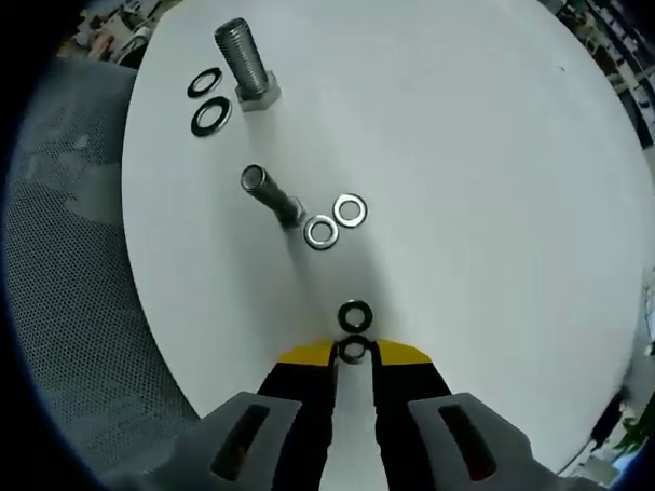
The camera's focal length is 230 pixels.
Which one's further back, the thicker bolt located at column 244, row 60 or the white desk located at column 469, row 145? -> the white desk
Please estimate how far the white desk located at column 469, row 145 lies from the thicker bolt located at column 244, row 60. Answer in centimeters. -> 15.4 centimeters
What is the distance between the camera and the slim threaded stud located at column 269, row 195? Answer in centimeters. -> 7.7 centimeters
Tell me if the small washer located at column 353, row 352 is nearer to the camera than 8 centimeters. (yes/no) -> no
For this image, determine the depth of point column 337, row 90. Answer in centimeters. -> 13.2 centimeters
